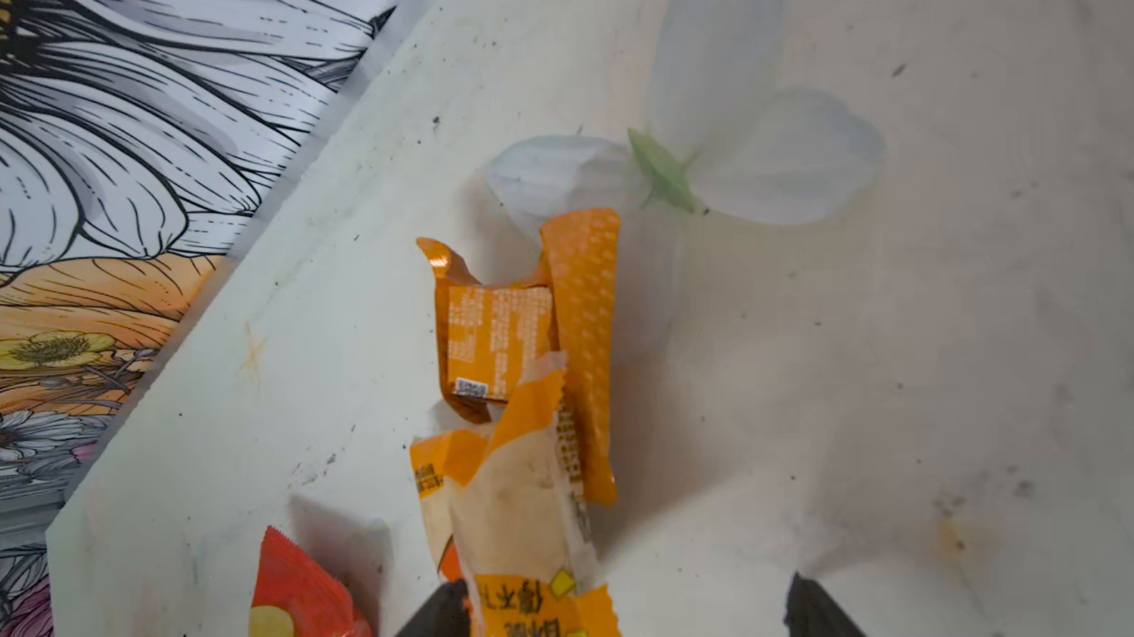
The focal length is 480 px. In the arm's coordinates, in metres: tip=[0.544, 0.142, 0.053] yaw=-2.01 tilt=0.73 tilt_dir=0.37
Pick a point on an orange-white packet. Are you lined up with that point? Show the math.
Orange-white packet: pixel (526, 550)
Going straight down, the gripper lands at: (699, 542)
Offset right in the image ≈ -0.023 m
Offset up in the image ≈ 0.008 m
Image right, in the arm's axes = (cos(yaw), sin(yaw)) = (cos(-2.01), sin(-2.01)) = (-0.425, -0.905)
Image up, in the arm's axes = (-sin(yaw), cos(yaw)) = (0.905, -0.425)
Move = offset right · image right + offset up · image up = -0.023 · (-0.425, -0.905) + 0.008 · (0.905, -0.425) = (0.017, 0.017) m
Goal = tip + move = (0.544, 0.142) + (0.017, 0.017) = (0.561, 0.159) m
Distance to move = √(0.017² + 0.017²) = 0.024 m
Lined up (within 0.02 m)? 0.024 ≥ 0.02, so no
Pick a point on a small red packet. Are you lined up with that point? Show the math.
Small red packet: pixel (296, 630)
Going straight down, the gripper lands at: (699, 542)
Offset right in the image ≈ -0.160 m
Offset up in the image ≈ -0.055 m
Image right, in the arm's axes = (cos(yaw), sin(yaw)) = (cos(-2.01), sin(-2.01)) = (-0.425, -0.905)
Image up, in the arm's axes = (-sin(yaw), cos(yaw)) = (0.905, -0.425)
Move = offset right · image right + offset up · image up = -0.160 · (-0.425, -0.905) + (-0.055) · (0.905, -0.425) = (0.018, 0.168) m
Goal = tip + move = (0.544, 0.142) + (0.018, 0.168) = (0.562, 0.310) m
Distance to move = √(0.018² + 0.168²) = 0.169 m
Lined up (within 0.02 m)? 0.169 ≥ 0.02, so no
